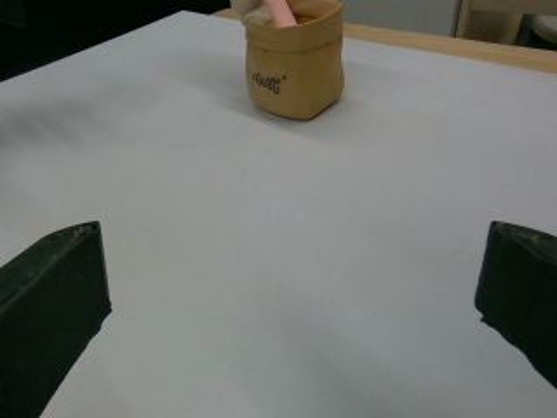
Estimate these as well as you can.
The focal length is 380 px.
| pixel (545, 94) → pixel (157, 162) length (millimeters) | 307 |
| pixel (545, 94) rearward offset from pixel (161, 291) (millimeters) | 97 |
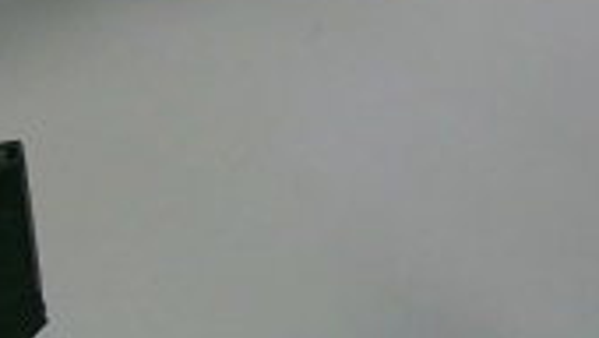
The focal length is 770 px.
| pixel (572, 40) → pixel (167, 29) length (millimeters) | 149 |
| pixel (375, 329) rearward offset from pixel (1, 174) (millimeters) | 105 |
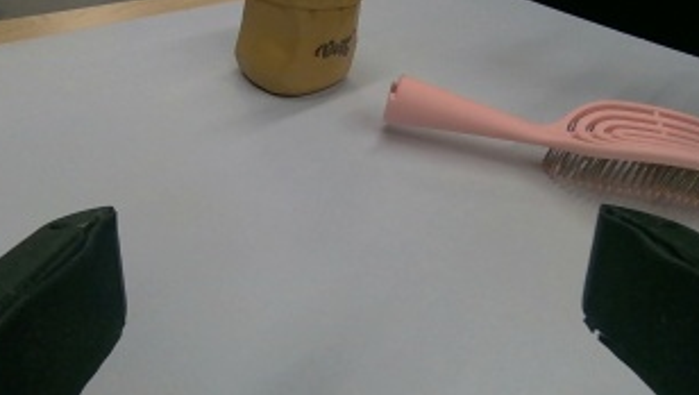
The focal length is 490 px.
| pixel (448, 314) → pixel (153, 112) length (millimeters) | 206 |
